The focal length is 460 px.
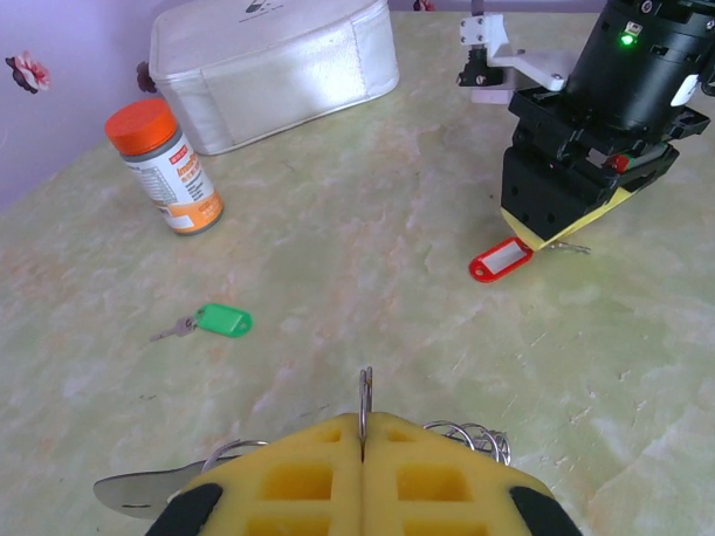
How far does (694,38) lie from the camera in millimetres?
189

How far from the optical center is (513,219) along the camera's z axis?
28.7cm

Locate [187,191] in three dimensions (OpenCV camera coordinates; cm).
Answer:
(-14.2, -6.4, 38.5)

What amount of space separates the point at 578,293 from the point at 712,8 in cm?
16.2

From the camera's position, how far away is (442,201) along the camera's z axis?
0.38m

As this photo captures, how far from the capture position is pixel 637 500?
0.21 metres

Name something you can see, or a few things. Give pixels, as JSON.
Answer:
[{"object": "keyring", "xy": [364, 394]}]

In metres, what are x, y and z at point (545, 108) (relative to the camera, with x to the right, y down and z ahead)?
(0.097, -0.082, 0.234)

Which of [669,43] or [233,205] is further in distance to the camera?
[233,205]

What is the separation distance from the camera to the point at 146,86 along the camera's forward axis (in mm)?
647

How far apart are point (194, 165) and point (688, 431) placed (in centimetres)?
37.8

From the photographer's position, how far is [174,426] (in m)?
0.29

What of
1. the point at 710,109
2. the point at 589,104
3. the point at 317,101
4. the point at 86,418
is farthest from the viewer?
the point at 317,101

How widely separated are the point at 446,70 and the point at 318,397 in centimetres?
40.4

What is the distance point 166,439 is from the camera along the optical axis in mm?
285

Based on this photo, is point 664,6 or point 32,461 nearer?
point 664,6

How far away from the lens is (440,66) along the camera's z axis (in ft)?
1.74

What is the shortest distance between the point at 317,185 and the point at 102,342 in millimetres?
221
